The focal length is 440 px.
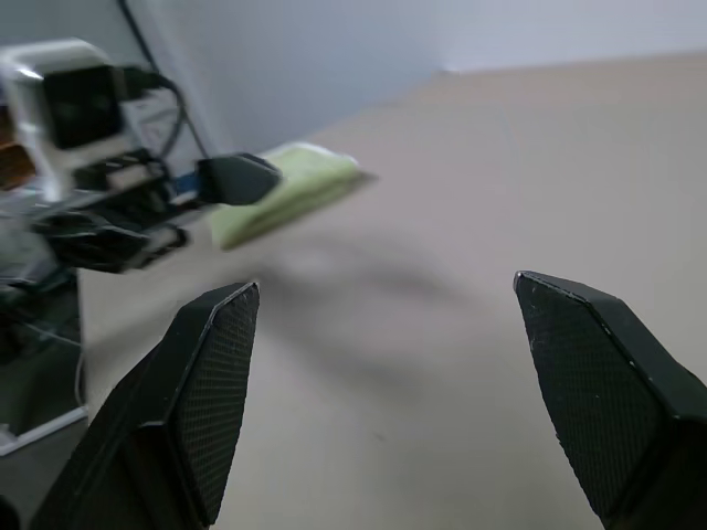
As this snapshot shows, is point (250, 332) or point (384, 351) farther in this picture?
point (384, 351)

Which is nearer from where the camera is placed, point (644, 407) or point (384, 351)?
point (644, 407)

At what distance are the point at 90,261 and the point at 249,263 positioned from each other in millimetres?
161

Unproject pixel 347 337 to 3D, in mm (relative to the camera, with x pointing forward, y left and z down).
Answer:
(244, 0, 41)

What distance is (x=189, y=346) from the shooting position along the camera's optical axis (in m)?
0.068

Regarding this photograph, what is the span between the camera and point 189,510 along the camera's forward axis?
0.210ft

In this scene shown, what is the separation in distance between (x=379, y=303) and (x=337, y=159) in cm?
25.6

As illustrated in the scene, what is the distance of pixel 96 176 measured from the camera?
9.25 inches

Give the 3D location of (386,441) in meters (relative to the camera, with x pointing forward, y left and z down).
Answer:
(0.176, -0.016, 0.072)

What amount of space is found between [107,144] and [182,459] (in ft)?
0.772

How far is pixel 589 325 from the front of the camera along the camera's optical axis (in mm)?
73

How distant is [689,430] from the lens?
0.184ft

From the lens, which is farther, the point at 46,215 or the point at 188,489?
the point at 46,215

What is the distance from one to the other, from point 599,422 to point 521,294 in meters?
0.036

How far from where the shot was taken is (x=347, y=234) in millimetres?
365

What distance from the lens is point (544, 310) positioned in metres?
0.089

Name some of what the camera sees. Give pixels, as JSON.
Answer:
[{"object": "towel", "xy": [289, 186]}]

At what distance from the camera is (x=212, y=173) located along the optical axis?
0.248 m
